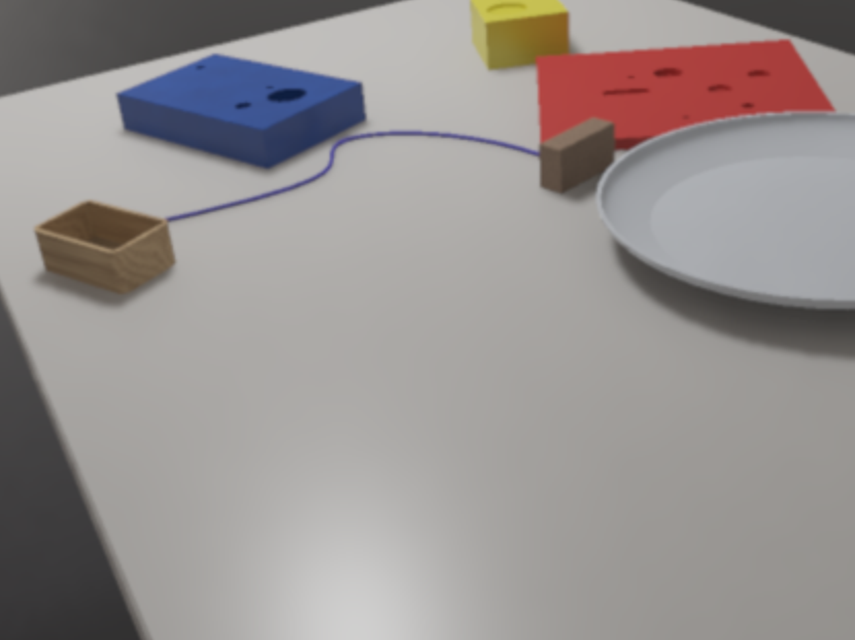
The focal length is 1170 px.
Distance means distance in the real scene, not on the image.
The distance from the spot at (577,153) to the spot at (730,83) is 20 centimeters.
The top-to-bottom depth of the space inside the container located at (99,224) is 3 centimeters.
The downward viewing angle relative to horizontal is 31°.
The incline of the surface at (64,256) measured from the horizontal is 90°.
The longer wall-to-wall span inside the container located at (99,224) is 8 centimeters.
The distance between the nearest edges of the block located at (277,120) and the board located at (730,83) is 14 centimeters.
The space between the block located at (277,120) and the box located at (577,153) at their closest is 21 centimeters.
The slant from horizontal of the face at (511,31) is 90°.
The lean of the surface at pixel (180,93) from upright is 90°.
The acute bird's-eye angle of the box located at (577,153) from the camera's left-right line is 45°.
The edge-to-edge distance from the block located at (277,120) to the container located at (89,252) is 15 centimeters.
